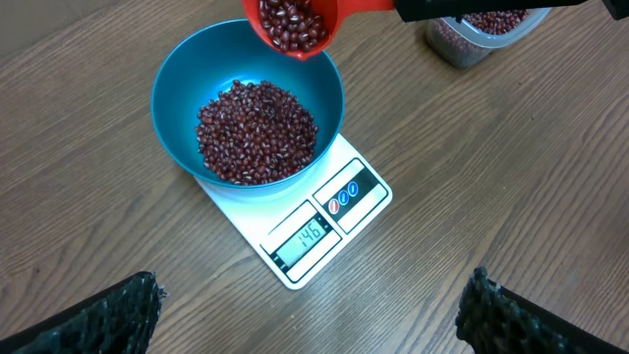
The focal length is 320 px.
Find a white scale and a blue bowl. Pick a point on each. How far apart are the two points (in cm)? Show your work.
White scale: pixel (298, 220), depth ~ 32.8 cm
Blue bowl: pixel (223, 55), depth ~ 32.4 cm
Offset in the image plane ~ 18.5 cm
Depth offset = 32.8 - 32.4 = 0.4 cm
Straight-line distance = sqrt(offset in the image plane**2 + depth offset**2) = sqrt(18.5**2 + 0.4**2) = 18.5 cm
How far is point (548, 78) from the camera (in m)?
0.440
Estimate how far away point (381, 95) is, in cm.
40.9
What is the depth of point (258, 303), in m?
0.320
